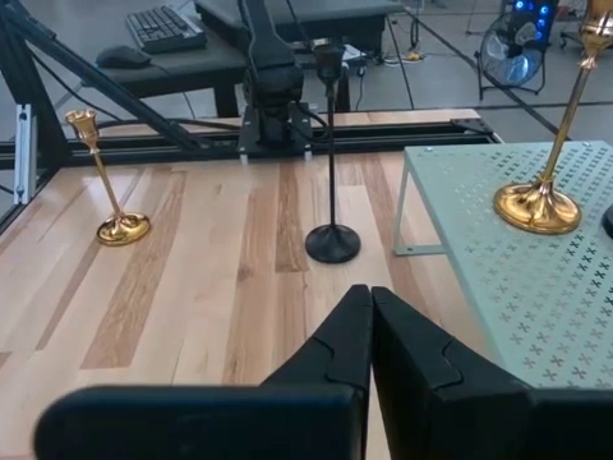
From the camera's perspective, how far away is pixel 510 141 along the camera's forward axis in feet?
8.214

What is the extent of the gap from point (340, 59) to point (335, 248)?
0.213m

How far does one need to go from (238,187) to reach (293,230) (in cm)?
14.2

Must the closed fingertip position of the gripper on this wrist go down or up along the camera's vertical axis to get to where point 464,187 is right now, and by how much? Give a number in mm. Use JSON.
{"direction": "up", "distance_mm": 56}

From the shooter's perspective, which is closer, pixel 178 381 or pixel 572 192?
pixel 572 192

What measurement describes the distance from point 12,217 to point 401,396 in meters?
0.671

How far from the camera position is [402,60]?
3.720m

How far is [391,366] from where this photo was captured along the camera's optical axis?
77 mm

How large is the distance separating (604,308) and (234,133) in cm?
62.9

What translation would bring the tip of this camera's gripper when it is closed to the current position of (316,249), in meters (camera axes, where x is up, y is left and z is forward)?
(-0.005, 0.005, 0.391)

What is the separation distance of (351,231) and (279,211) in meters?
0.115

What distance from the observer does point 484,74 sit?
10.693 ft

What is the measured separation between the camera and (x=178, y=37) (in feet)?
3.262

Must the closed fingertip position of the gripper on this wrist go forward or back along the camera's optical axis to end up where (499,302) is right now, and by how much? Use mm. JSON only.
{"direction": "forward", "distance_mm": 142}

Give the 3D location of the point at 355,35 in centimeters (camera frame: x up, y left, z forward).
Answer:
(49.1, -12.5, 104.0)

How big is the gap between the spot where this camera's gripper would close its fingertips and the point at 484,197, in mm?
274

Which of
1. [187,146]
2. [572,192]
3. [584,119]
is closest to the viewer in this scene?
[572,192]

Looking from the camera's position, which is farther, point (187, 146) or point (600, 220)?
point (187, 146)

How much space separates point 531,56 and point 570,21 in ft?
5.393

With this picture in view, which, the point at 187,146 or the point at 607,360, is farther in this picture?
the point at 187,146

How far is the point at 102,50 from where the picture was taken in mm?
897

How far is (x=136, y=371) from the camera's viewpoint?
387 millimetres

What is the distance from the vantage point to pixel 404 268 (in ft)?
1.557

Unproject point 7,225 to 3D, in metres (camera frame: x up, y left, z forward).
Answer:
(0.006, 0.401, 0.578)

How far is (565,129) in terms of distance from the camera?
0.281 metres

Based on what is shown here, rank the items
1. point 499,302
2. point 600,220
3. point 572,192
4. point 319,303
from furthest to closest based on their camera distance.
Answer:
point 319,303 → point 572,192 → point 600,220 → point 499,302

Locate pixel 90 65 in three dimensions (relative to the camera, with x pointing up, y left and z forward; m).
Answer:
(0.239, 0.315, 0.623)
